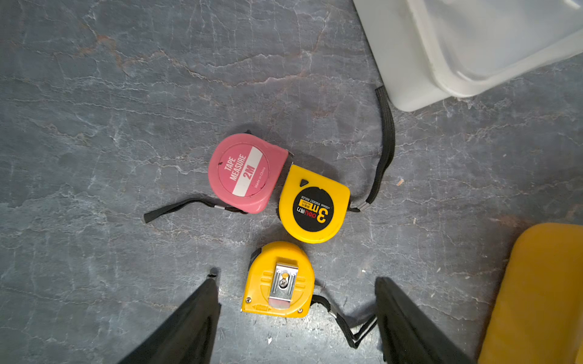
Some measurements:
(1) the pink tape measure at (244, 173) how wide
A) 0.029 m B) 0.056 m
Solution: B
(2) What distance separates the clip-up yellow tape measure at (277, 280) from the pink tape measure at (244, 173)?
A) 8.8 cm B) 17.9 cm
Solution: A
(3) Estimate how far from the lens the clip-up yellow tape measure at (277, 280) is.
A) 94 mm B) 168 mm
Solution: B
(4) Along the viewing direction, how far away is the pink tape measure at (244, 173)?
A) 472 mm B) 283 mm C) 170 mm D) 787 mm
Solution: C
